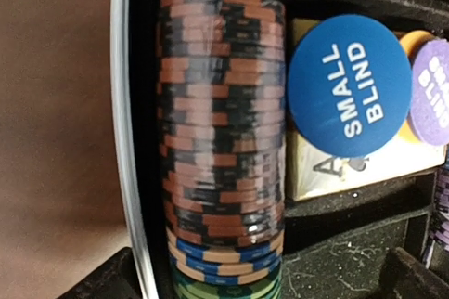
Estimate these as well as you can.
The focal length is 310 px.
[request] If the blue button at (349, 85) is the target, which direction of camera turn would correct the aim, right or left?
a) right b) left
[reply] a) right
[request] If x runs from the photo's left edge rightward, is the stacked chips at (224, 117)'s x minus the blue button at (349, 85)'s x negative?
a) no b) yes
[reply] b) yes
